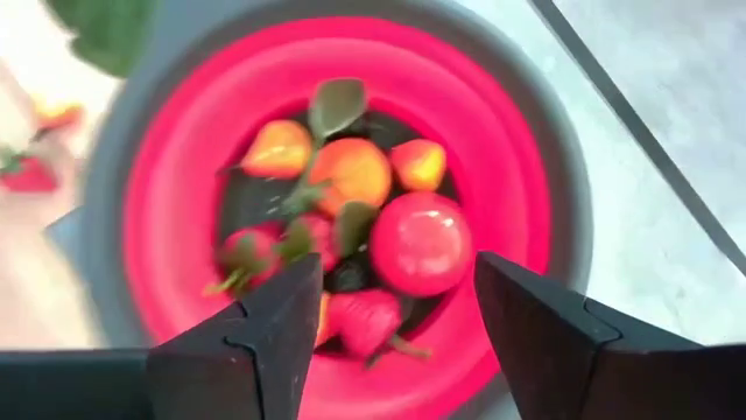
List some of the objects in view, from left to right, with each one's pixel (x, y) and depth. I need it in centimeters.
red strawberry: [29, 174], 30.9 cm
green leafy vegetable: [111, 35], 18.7 cm
red collapsible bowl: [173, 193], 16.5 cm
red strawberry: [248, 254], 18.1 cm
orange fruit: [280, 149], 19.4 cm
red strawberry: [319, 228], 18.7 cm
green leafy vegetable: [337, 103], 18.1 cm
orange fruit: [353, 169], 18.8 cm
green leafy vegetable: [353, 223], 18.9 cm
red strawberry: [366, 321], 18.3 cm
orange fruit: [420, 165], 20.6 cm
red tomato: [421, 243], 18.7 cm

